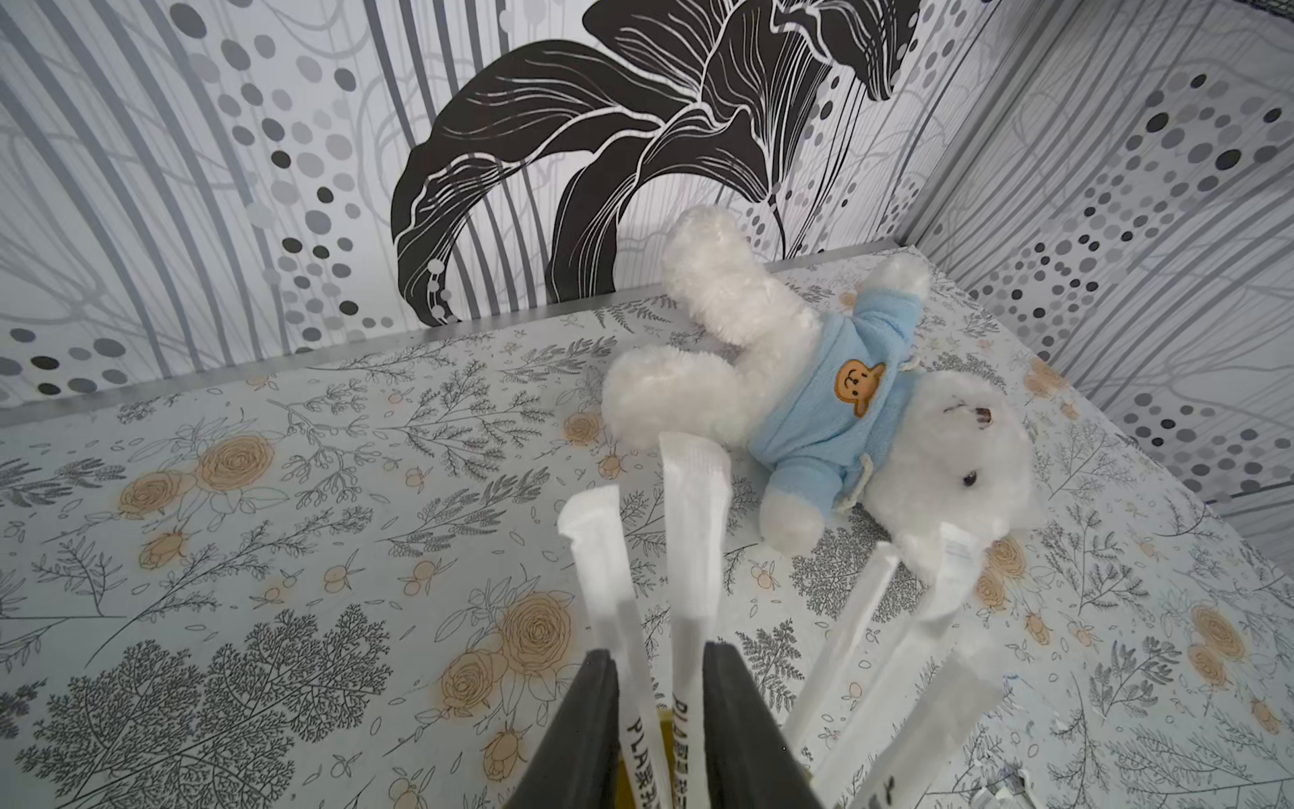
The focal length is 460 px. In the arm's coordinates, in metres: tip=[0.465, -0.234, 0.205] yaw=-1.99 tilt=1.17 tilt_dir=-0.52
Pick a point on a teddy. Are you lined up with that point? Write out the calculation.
Teddy: pixel (825, 414)
Where the gripper would land, going straight down: (655, 665)
Error right in the picture ≈ 0.146 m
Error up in the picture ≈ 0.174 m
Picture right, in the arm's axes = (cos(yaw), sin(yaw)) = (cos(-1.99), sin(-1.99)) = (-0.407, -0.913)
Picture up, in the arm's axes = (-sin(yaw), cos(yaw)) = (0.913, -0.407)
Move = error right * picture right + error up * picture up = 0.146 * (-0.407, -0.913) + 0.174 * (0.913, -0.407) = (0.099, -0.204) m
New position = tip + move = (0.465, -0.234) + (0.099, -0.204) = (0.564, -0.438) m
Distance to move = sqrt(0.099^2 + (-0.204)^2) = 0.227 m
Lined up (within 0.02 m)? 0.227 >= 0.02, so no
